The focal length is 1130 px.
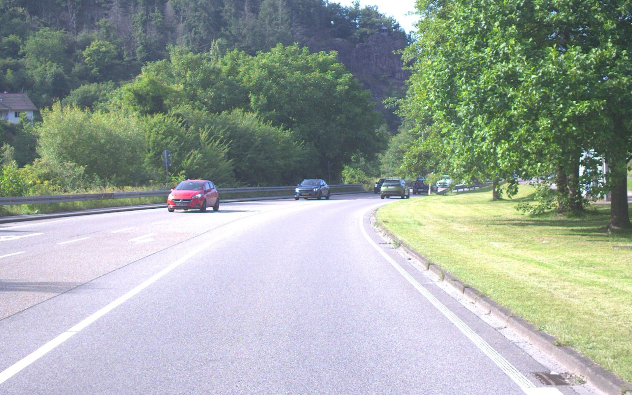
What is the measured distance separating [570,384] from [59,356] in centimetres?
437

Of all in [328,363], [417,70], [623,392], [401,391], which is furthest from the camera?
[417,70]

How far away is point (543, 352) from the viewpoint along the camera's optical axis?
10.1 metres

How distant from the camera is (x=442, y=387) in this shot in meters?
8.44

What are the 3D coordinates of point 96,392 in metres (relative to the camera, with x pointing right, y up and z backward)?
(-1.57, -1.44, -8.18)

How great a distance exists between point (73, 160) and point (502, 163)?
4375cm

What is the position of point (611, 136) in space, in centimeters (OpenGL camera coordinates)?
(654, 125, -2476)

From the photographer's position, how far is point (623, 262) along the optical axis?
19724 millimetres

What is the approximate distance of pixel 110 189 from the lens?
56.5 m

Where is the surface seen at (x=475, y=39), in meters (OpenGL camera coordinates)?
(3.90, 3.68, -27.27)

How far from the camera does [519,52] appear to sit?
996 inches

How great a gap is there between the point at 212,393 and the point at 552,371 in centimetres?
286

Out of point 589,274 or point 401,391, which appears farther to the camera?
point 589,274

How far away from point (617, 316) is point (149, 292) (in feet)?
21.0

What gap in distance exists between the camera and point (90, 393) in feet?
26.5

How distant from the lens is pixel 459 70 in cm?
2825

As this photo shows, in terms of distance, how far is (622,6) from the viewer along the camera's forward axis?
2568 cm

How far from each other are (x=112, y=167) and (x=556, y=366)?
58.1m

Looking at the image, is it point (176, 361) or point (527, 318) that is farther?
point (527, 318)

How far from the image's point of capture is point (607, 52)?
25714mm

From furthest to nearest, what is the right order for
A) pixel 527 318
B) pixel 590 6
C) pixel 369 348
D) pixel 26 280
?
pixel 590 6, pixel 26 280, pixel 527 318, pixel 369 348

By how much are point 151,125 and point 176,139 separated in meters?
2.51

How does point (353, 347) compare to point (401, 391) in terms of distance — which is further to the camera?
point (353, 347)
